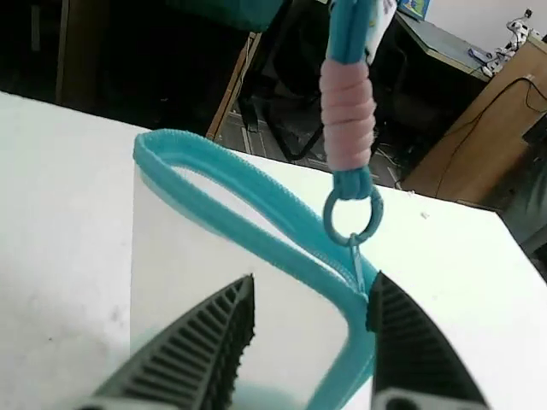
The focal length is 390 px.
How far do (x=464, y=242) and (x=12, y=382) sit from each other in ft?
1.682

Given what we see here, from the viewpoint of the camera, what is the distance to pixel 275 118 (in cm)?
208.1

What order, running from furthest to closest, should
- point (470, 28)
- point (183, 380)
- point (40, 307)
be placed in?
point (470, 28) > point (40, 307) > point (183, 380)

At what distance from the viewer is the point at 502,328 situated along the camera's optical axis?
43.5 centimetres

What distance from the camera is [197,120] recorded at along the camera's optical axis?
113.7 cm

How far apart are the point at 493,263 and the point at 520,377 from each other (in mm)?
159

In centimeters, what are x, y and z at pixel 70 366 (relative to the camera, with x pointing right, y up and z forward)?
(-14.3, -11.2, 27.4)

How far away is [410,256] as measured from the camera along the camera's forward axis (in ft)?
1.538

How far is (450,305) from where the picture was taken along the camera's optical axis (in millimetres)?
435

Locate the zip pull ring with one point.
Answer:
(352,215)

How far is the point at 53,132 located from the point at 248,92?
1.868m

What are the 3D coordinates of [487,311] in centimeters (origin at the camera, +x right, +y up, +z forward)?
(24.7, -11.9, 44.7)

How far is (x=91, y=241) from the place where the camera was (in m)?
0.344

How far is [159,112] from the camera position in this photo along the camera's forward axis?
3.684 feet

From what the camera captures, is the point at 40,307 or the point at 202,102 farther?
the point at 202,102

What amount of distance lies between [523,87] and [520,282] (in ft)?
4.841

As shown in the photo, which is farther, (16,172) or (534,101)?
(534,101)

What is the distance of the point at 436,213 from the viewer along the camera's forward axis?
0.549m
